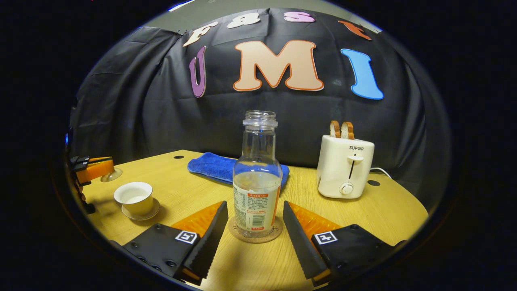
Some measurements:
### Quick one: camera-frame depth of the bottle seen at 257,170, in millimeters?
135 millimeters

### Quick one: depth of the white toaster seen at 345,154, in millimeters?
239 millimeters

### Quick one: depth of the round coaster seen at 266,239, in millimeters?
153 millimeters

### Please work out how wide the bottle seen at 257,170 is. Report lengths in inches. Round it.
2 inches

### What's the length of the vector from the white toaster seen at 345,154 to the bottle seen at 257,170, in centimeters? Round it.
22 centimeters

